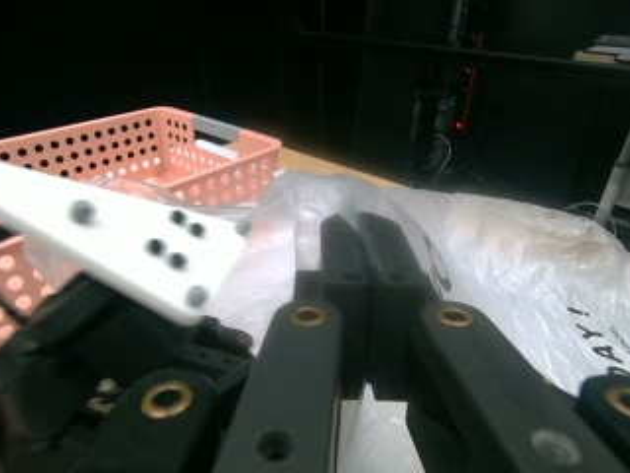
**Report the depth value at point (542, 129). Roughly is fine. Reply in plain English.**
The distance from the camera to point (542, 129) is 1.63 m.

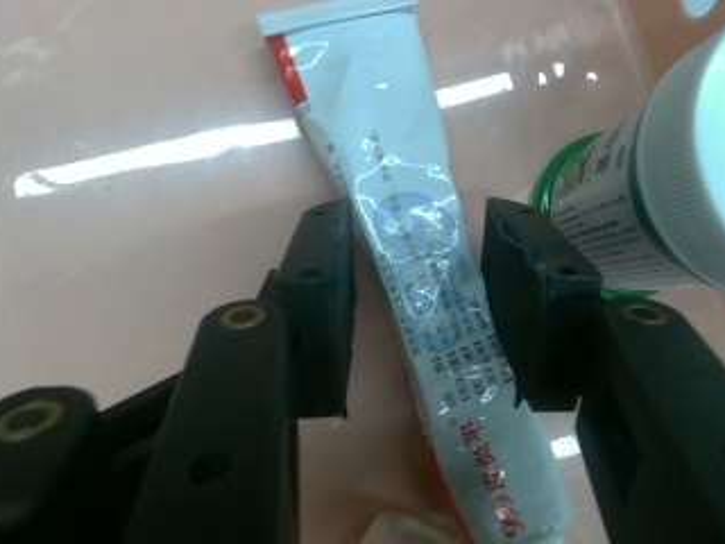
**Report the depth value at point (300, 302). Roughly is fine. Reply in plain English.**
The distance from the camera to point (300, 302) is 0.07 m.

